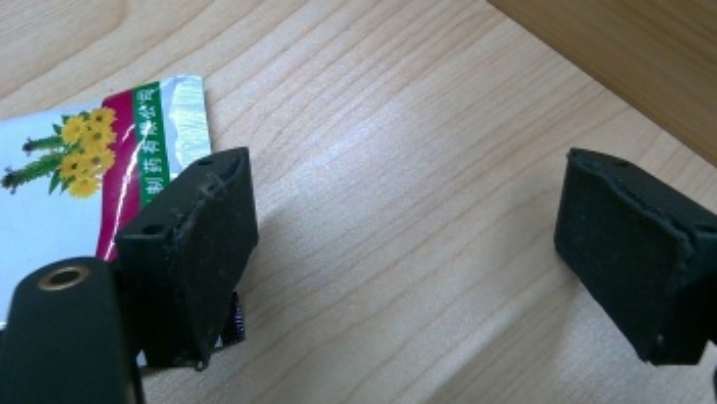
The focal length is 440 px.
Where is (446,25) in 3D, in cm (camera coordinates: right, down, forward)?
(2.6, -5.2, 12.8)

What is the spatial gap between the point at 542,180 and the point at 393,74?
0.05m

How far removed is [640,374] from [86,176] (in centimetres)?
12.6

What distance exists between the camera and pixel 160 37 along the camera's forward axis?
0.424ft

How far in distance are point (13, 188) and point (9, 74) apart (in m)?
0.04

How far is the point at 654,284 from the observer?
0.215ft

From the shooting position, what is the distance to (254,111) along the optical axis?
0.387ft

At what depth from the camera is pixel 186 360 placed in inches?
2.76

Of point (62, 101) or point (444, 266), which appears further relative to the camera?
point (62, 101)

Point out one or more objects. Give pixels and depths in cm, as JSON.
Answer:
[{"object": "white tea packet", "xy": [41, 198], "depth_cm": 10.1}]

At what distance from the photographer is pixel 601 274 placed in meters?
0.08

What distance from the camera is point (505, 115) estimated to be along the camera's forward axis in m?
0.12

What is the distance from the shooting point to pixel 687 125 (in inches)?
4.17

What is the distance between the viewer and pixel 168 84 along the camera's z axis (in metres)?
0.11

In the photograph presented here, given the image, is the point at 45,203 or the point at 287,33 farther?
the point at 287,33

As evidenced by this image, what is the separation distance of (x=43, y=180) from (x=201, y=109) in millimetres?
38

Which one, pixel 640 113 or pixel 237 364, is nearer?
pixel 237 364

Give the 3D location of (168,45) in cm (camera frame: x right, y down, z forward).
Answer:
(-5.4, -4.5, 12.8)
